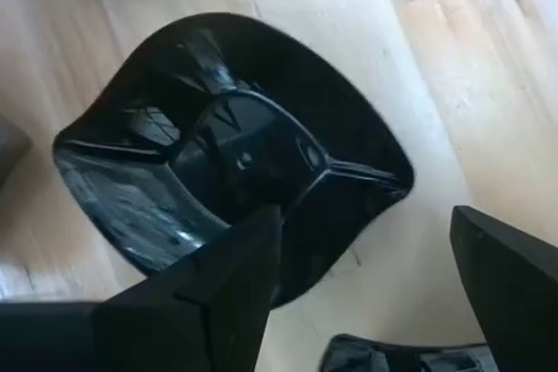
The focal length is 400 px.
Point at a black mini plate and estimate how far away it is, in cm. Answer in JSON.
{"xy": [228, 128], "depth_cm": 12.5}
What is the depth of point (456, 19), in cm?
13.4
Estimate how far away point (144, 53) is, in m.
0.126
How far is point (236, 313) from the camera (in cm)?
7.2
